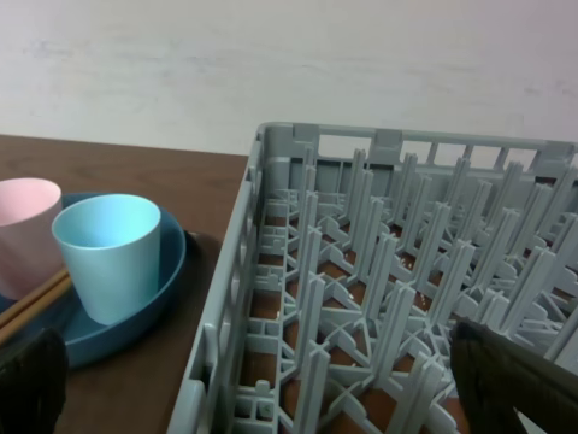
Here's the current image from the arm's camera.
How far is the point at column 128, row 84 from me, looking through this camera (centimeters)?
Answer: about 56.5 cm
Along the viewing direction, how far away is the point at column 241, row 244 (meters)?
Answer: about 0.266 m
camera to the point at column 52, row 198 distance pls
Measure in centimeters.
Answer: about 30.0 cm
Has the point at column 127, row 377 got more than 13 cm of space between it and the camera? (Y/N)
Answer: Y
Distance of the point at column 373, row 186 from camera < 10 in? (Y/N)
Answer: N
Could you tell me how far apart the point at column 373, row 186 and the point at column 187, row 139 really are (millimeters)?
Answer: about 303 mm
